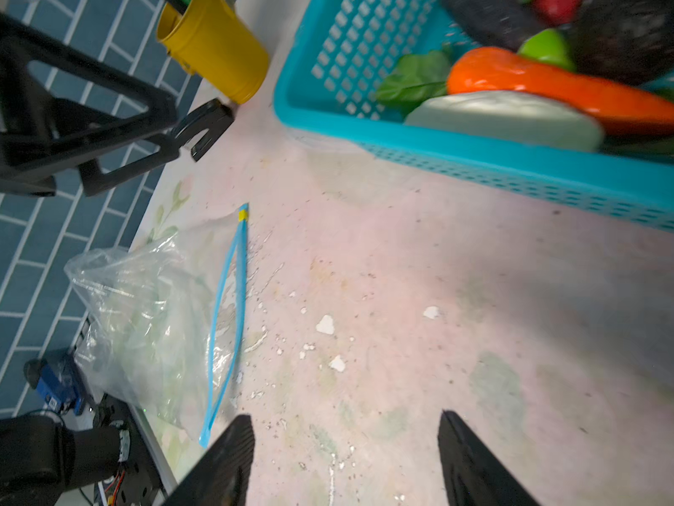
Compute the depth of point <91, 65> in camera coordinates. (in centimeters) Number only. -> 13.9
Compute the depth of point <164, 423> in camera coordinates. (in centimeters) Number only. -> 37.1
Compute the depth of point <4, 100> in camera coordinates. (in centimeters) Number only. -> 11.3
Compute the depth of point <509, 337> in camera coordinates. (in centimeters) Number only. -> 19.0
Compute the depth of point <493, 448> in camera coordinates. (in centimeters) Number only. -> 17.9
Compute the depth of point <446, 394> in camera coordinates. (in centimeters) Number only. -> 20.2
